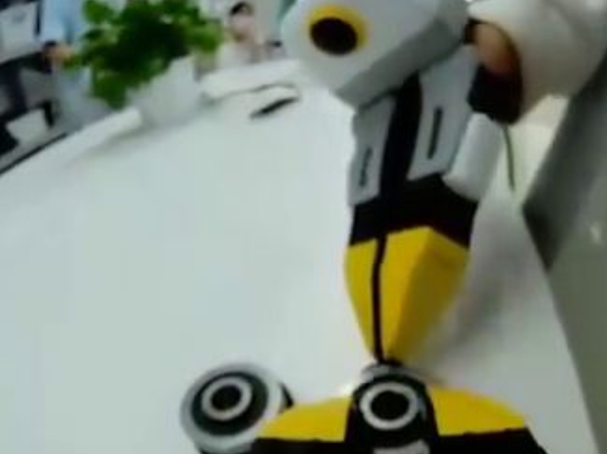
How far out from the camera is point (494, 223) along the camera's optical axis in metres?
0.237

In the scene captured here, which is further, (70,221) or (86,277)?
(70,221)

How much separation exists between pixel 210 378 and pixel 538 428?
127 millimetres

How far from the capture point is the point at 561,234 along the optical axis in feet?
0.726

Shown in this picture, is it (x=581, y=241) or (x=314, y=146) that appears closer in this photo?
(x=581, y=241)

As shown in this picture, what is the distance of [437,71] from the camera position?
0.162 meters

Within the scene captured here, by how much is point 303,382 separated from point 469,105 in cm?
13.3

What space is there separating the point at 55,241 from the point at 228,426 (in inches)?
13.29

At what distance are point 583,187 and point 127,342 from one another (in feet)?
0.964

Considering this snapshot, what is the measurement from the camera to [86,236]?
35.3 cm

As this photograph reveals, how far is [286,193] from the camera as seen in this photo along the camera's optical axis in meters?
0.340

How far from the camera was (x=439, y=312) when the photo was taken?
13.7 centimetres

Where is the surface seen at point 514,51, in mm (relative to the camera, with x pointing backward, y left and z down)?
(-173, -107, -93)

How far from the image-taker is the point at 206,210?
0.344 m

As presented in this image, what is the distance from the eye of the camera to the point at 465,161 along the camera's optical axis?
0.444 feet

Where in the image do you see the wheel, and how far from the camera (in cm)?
(389,415), 12.4 cm

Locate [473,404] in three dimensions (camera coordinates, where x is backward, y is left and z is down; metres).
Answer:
(-0.091, -0.043, 0.048)

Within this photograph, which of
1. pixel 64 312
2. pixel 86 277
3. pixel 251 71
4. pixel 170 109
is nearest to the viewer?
pixel 64 312
